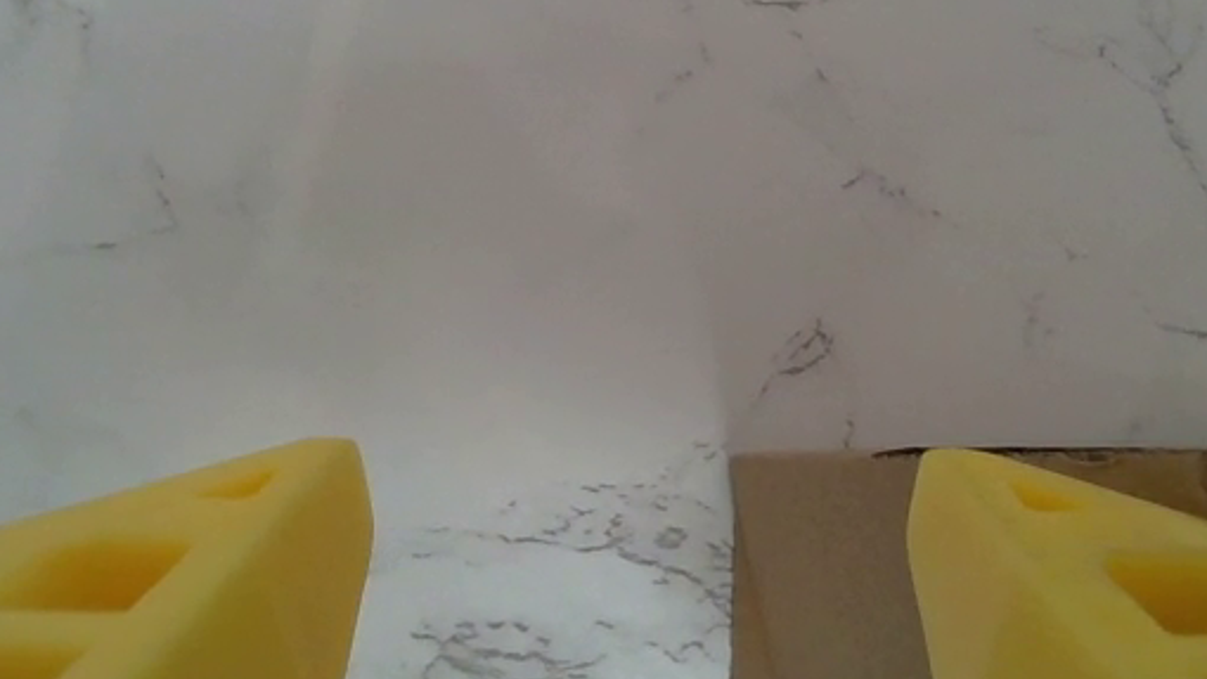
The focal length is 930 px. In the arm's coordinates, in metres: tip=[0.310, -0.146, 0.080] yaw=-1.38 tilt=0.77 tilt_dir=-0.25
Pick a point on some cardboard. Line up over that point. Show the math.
Cardboard: at (831, 663)
Spot straight below the gripper: (491, 437)
Offset right in the picture ≈ 0.047 m
Offset up in the picture ≈ -0.034 m
Picture right, in the arm's axes = (cos(yaw), sin(yaw)) = (cos(-1.38), sin(-1.38)) = (0.190, -0.982)
Picture up, in the arm's axes = (-sin(yaw), cos(yaw)) = (0.982, 0.190)
Move = offset right · picture right + offset up · picture up = 0.047 · (0.190, -0.982) + (-0.034) · (0.982, 0.190) = (-0.024, -0.053) m
Goal = tip + move = (0.310, -0.146) + (-0.024, -0.053) = (0.286, -0.199) m
Distance to move = √((-0.024)² + (-0.053)²) = 0.058 m
Already lined up (within 0.02 m)? 0.058 ≥ 0.02, so no
